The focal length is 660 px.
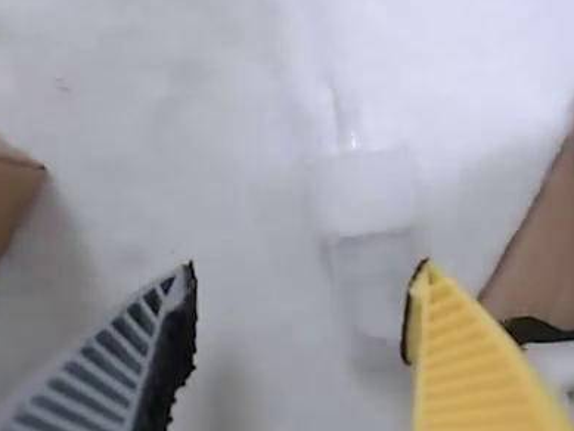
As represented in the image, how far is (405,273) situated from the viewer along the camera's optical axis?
0.156 m

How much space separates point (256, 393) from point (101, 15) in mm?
97

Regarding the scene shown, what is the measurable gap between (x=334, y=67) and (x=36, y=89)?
0.072 meters

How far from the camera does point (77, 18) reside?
15.7 cm

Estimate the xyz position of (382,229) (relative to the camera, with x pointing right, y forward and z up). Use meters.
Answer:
(0.022, 0.156, -0.003)

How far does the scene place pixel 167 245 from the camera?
0.154 metres

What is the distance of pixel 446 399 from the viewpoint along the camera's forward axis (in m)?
0.098

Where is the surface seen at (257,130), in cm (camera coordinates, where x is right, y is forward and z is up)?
(-0.7, 15.8, 2.0)

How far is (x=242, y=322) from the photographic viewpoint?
153mm

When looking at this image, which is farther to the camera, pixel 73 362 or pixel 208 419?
pixel 208 419

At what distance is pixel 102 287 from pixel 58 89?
0.159 feet

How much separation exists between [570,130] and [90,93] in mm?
114

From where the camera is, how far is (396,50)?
0.524 ft

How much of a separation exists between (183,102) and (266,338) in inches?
2.32

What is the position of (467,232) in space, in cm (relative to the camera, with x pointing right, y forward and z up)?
(4.1, 15.7, -0.4)

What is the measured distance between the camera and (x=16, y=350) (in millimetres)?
149

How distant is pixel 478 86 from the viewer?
160mm

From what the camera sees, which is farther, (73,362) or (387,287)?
(387,287)

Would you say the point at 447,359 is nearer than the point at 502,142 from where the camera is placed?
Yes

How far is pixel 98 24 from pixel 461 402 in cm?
11.7

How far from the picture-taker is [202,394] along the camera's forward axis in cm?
15.1
